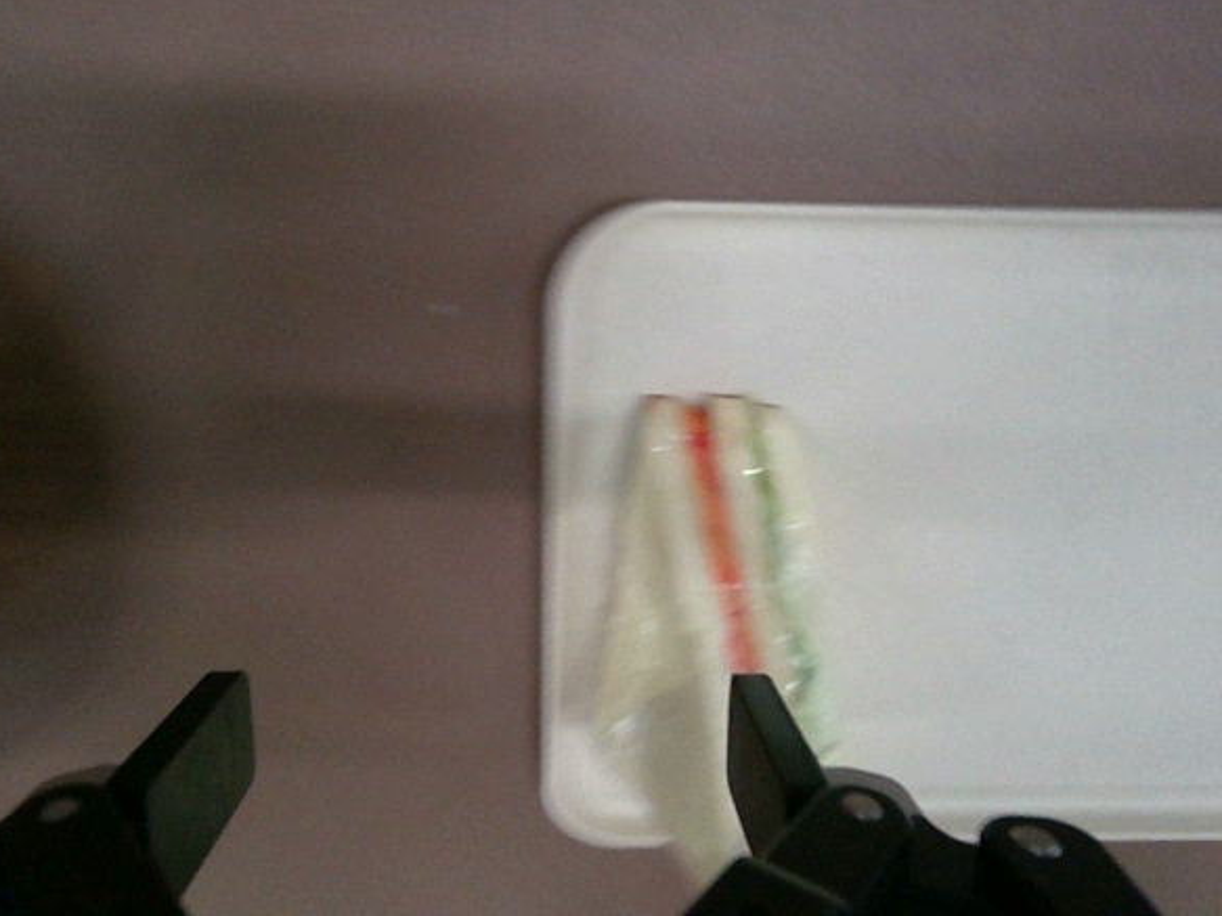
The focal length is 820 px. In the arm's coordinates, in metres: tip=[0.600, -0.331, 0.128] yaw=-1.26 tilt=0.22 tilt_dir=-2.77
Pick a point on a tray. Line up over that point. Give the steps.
Tray: at (1013, 437)
Going straight down, the gripper lands at: (513, 438)
Offset right in the image: about 0.176 m
Offset up in the image: about -0.002 m
Image right, in the arm's axes = (cos(yaw), sin(yaw)) = (cos(-1.26), sin(-1.26)) = (0.306, -0.952)
Image up, in the arm's axes = (-sin(yaw), cos(yaw)) = (0.952, 0.306)
Move = offset right * image right + offset up * image up = 0.176 * (0.306, -0.952) + (-0.002) * (0.952, 0.306) = (0.052, -0.168) m
New position = tip + move = (0.600, -0.331) + (0.052, -0.168) = (0.652, -0.499) m
Length of the move = sqrt(0.052^2 + (-0.168)^2) = 0.176 m
Already lined up (within 0.02 m)? 0.176 >= 0.02, so no
